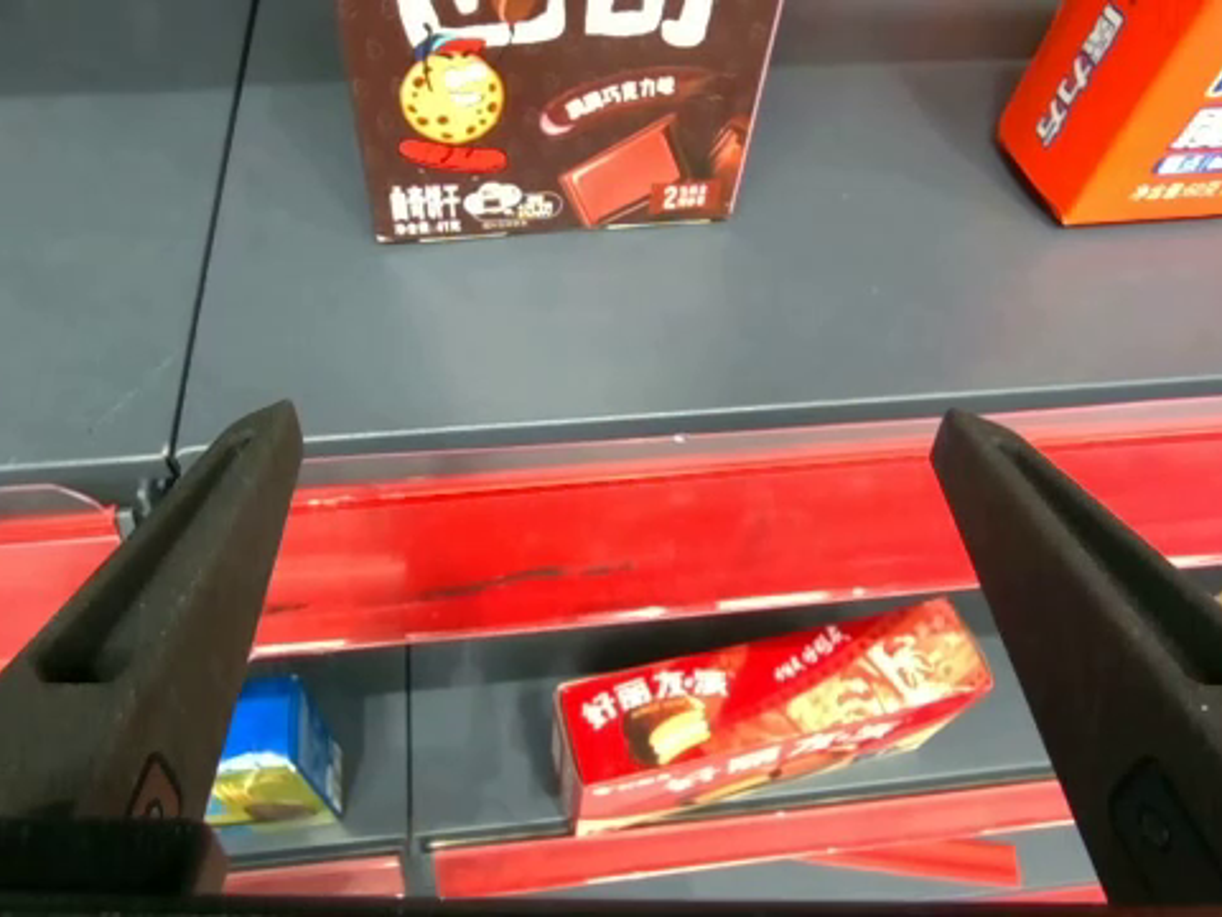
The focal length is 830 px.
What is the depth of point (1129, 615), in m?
0.085
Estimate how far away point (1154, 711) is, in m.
0.079
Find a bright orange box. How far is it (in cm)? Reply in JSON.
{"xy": [1192, 110], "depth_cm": 19.2}
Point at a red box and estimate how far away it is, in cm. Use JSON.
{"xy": [696, 727], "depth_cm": 44.9}
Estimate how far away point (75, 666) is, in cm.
7.9
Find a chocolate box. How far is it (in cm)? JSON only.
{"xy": [553, 110], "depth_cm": 18.2}
